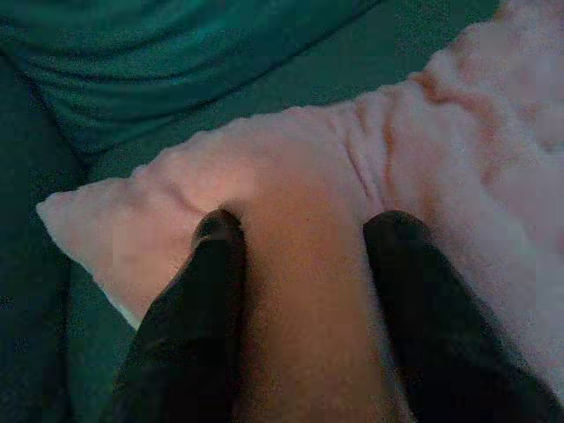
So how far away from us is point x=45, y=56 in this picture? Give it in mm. approx. 330 mm
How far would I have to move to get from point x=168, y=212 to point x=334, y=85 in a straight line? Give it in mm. approx. 257 mm
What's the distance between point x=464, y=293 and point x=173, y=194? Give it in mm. approx. 88 mm
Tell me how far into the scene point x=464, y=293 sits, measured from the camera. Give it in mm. approx. 64 mm
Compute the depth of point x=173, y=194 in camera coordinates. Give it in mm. approx. 116 mm
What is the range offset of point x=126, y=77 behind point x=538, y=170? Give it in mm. approx. 246 mm
